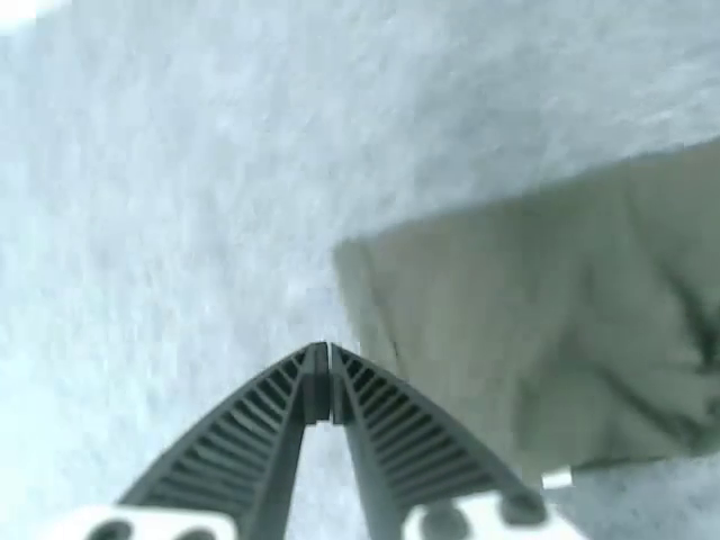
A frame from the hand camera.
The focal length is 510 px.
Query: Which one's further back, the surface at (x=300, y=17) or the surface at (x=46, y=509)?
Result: The surface at (x=46, y=509) sits farther back.
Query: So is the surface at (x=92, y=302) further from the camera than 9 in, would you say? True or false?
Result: True
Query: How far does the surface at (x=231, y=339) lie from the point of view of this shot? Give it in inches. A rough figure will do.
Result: Looks like 11 in.
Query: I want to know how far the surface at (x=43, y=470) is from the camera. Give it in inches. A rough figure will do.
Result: 12 in or so.
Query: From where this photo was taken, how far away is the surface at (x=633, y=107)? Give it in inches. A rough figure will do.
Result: The depth is 9 in.
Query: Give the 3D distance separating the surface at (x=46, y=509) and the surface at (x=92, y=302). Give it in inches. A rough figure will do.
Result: Best guess: 5 in.
